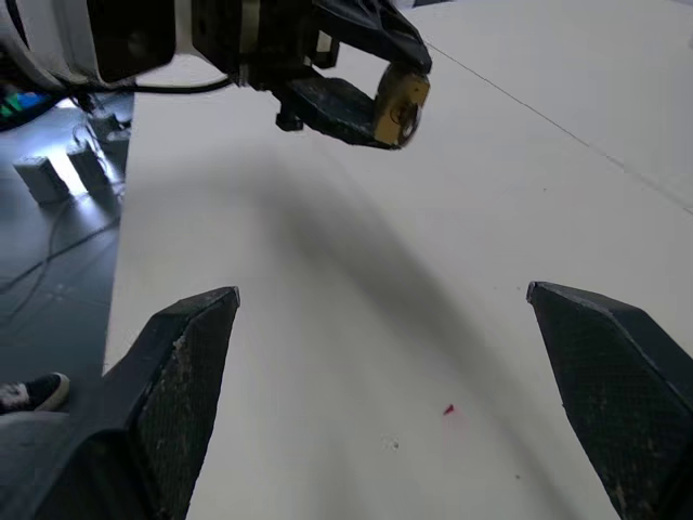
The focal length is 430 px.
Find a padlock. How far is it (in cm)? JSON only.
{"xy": [400, 103], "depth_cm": 13.9}
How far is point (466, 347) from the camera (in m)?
0.237
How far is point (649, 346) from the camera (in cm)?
6.6
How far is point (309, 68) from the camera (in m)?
0.177
